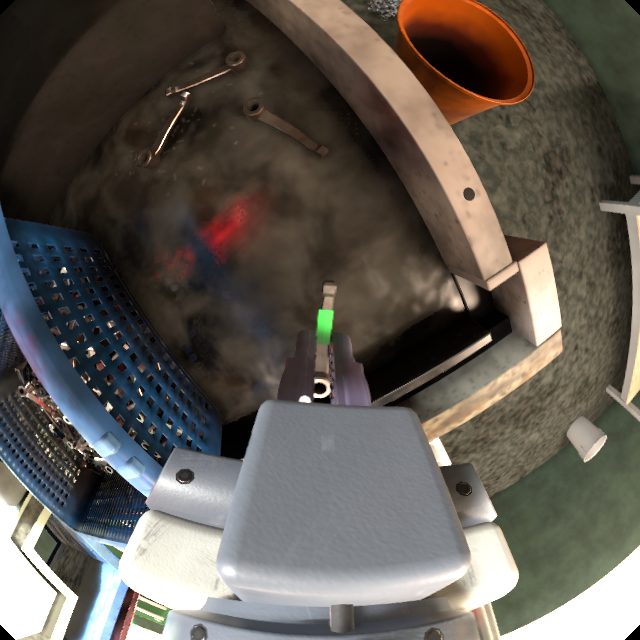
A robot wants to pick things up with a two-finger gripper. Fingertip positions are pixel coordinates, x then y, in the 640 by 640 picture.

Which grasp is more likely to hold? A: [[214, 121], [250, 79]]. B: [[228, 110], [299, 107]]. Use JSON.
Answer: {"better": "B", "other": "misses"}

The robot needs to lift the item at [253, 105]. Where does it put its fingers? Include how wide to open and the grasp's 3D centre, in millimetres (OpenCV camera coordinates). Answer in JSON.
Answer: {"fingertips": [[254, 93], [327, 169]], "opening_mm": 88, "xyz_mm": [-23, -141, 159]}

